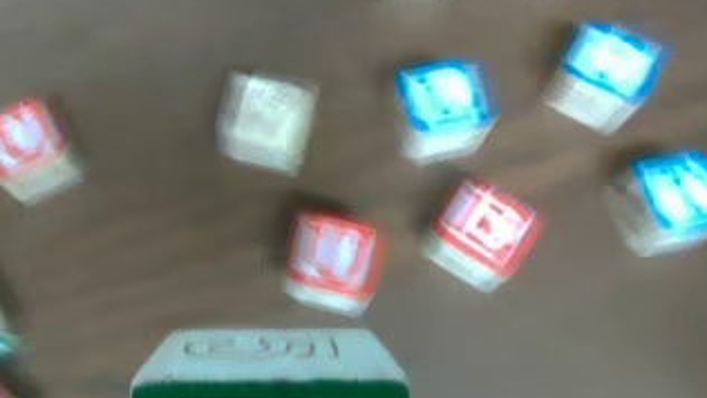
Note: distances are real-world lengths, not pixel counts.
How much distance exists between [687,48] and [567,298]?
0.467 feet

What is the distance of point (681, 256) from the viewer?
1.115ft

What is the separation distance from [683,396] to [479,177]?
0.124 meters

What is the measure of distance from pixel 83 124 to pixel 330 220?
0.131m

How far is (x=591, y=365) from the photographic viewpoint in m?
0.319

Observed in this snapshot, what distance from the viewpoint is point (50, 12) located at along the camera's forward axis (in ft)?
1.153

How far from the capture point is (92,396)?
0.960 feet

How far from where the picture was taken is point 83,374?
0.295m

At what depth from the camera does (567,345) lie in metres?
0.321

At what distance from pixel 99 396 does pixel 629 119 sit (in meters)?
0.272

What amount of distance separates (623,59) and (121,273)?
0.778 ft

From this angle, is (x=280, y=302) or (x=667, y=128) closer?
(x=280, y=302)

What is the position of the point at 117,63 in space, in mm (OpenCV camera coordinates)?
(-115, -66, 345)

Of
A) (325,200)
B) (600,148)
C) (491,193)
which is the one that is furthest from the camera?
(600,148)

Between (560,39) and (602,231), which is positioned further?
(560,39)

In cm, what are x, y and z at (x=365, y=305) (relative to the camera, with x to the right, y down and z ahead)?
(0.4, 4.6, 31.7)

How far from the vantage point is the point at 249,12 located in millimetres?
361

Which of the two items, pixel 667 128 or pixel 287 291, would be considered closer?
pixel 287 291

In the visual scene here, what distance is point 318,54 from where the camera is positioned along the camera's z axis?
357mm

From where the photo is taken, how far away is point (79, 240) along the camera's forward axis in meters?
0.314

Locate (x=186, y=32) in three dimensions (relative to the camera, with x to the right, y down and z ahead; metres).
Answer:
(-0.083, -0.082, 0.354)

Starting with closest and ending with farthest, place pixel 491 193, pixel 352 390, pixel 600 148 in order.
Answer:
pixel 352 390 → pixel 491 193 → pixel 600 148

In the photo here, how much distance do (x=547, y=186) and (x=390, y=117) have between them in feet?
0.254
